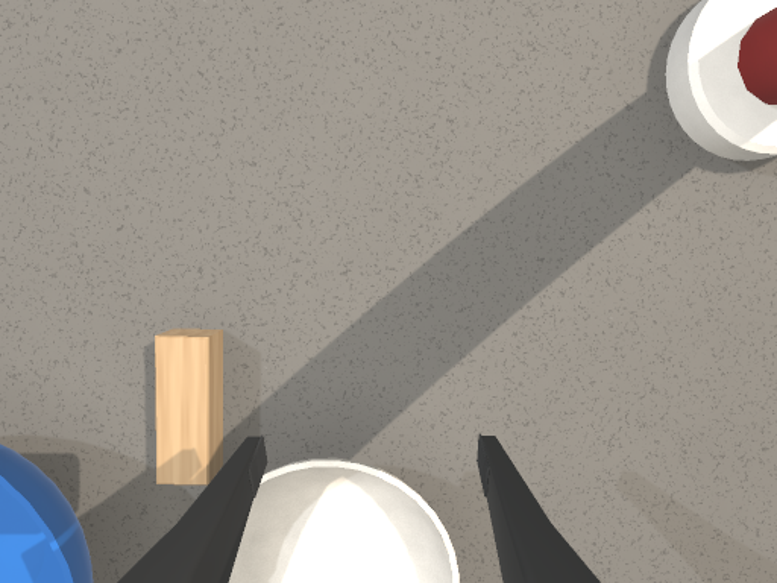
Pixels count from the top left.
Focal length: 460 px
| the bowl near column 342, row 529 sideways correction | Left: 0.8 inches |
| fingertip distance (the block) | 4.5 inches |
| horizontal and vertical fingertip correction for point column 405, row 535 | Right: 0.6 inches, then down: 4.3 inches |
